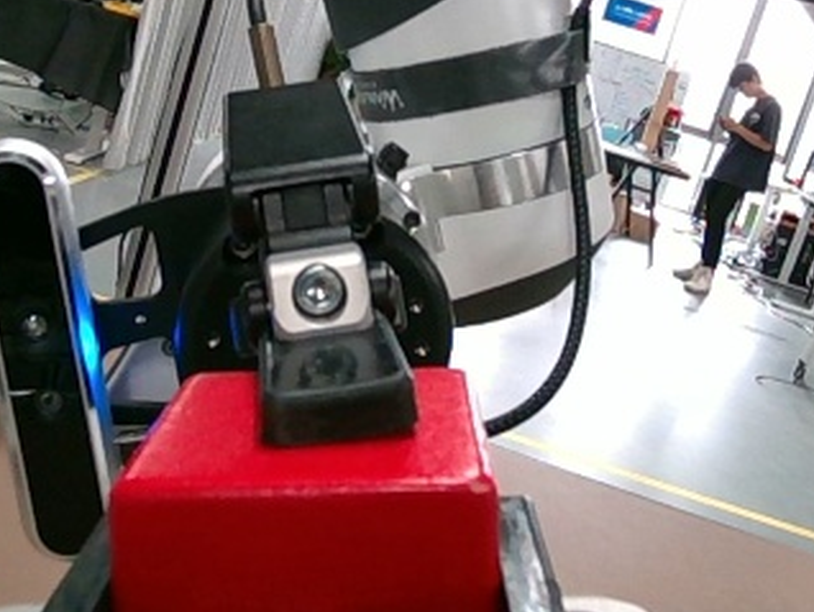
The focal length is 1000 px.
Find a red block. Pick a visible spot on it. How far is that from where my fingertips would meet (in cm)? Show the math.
Where the fingertips would meet: at (322, 550), depth ≈ 16.4 cm
Red block: at (305, 592), depth ≈ 12.5 cm
Forward = object depth − fingertip depth = 12.5 − 16.4 = -3.9 cm
Right of the fingertips ≈ 0.0 cm
Down from the fingertips ≈ -0.9 cm
Straight-line distance = √(forward² + right² + down²) = √((-3.9)² + 0.0² + (-0.9)²) = 4.0 cm
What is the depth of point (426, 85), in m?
0.38
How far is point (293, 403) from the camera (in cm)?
13.8
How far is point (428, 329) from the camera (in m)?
0.22
